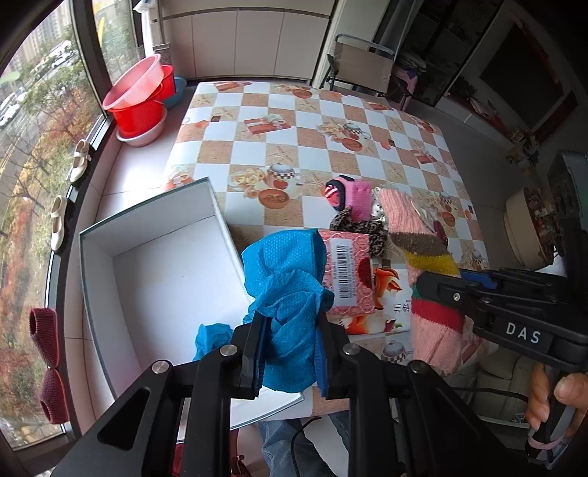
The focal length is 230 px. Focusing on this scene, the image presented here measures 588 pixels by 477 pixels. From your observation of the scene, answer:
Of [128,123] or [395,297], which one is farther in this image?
[128,123]

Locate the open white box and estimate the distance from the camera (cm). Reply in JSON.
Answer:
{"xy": [147, 235], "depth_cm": 30.1}

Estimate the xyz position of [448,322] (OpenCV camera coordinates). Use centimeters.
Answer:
(11.4, 5.1, 12.5)

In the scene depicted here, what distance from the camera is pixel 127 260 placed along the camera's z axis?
11.80 inches

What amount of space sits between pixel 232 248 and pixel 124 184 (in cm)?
110.4

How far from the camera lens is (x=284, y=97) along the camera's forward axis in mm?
482

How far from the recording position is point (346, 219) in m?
0.332

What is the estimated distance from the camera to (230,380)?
69mm

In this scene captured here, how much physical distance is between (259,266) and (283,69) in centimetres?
174.7

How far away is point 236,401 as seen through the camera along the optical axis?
0.886 ft

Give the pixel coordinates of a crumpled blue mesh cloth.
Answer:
(290,279)

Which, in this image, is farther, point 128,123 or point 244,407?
point 128,123

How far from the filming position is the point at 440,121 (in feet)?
5.386

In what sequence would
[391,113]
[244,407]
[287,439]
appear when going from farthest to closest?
[391,113], [287,439], [244,407]

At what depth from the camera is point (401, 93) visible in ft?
3.512

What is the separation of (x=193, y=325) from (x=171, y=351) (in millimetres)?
53

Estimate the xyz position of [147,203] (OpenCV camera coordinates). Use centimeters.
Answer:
(-17.9, -6.0, 24.2)

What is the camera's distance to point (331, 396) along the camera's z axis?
0.066 meters

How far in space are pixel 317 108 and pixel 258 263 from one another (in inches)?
21.14
